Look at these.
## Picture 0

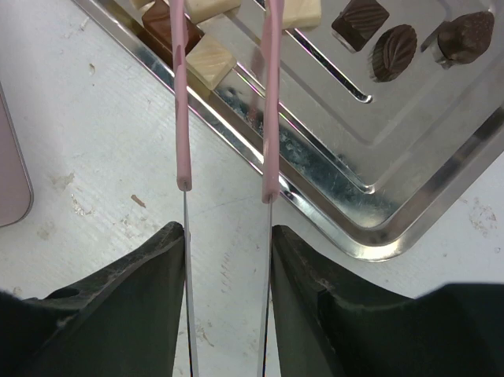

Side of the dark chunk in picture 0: right.
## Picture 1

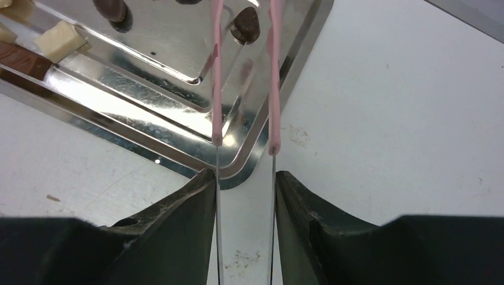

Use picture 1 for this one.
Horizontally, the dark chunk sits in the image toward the left.
